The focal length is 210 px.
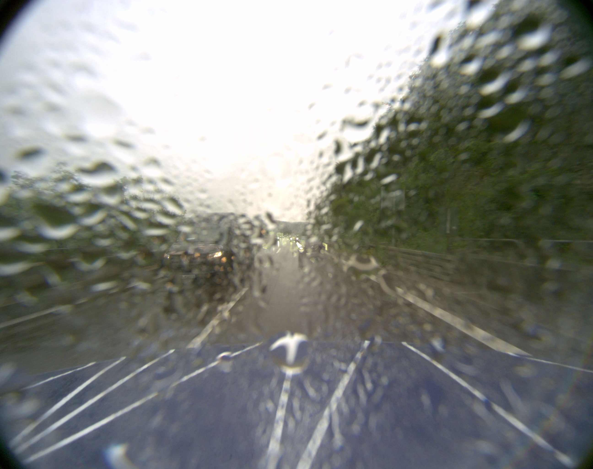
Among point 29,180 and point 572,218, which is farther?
point 29,180

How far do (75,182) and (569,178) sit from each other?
1029 inches

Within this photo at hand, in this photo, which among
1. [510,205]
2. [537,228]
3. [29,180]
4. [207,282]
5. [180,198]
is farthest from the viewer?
[180,198]

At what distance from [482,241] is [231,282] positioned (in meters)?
10.9

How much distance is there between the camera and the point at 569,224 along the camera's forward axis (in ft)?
26.1

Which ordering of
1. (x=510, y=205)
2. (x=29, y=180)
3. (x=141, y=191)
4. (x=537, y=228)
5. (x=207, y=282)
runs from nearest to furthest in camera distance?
(x=207, y=282) < (x=537, y=228) < (x=510, y=205) < (x=29, y=180) < (x=141, y=191)

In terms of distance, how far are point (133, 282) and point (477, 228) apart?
14.5 metres

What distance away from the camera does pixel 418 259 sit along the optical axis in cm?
649

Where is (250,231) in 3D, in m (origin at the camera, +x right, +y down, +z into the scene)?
(-2.53, -0.30, 11.11)

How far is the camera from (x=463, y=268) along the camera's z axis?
4833 mm

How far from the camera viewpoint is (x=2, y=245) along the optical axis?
10.8 m

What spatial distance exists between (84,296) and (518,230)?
15917 mm

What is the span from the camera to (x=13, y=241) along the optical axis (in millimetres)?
11265

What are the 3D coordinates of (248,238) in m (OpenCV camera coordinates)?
(-2.47, 0.09, 10.40)

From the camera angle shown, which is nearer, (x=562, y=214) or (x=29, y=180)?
(x=562, y=214)

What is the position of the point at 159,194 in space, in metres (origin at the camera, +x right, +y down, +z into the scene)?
(-17.78, -5.35, 26.70)

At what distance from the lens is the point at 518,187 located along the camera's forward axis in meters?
8.36

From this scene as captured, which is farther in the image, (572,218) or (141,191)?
(141,191)

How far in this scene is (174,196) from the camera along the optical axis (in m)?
31.8

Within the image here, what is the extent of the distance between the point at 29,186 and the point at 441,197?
2530 cm

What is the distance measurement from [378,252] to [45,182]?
776 inches

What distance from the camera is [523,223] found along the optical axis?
8.15 metres

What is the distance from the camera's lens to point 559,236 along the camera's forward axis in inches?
311
